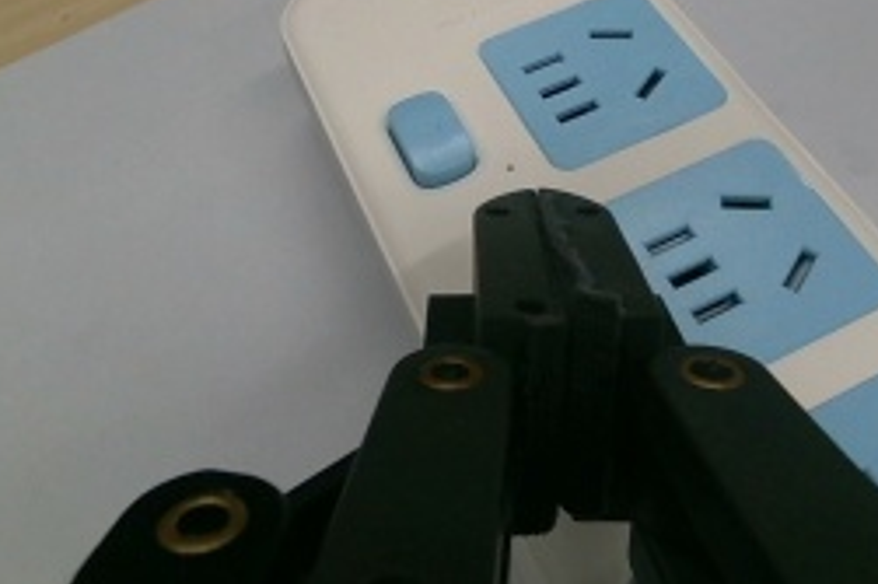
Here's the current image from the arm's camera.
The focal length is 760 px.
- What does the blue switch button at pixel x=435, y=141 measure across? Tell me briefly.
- About 1.1 centimeters.
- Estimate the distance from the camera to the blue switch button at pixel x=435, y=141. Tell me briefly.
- 13.0 centimeters.
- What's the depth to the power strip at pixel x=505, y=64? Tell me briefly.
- Roughly 14.0 centimeters from the viewpoint.
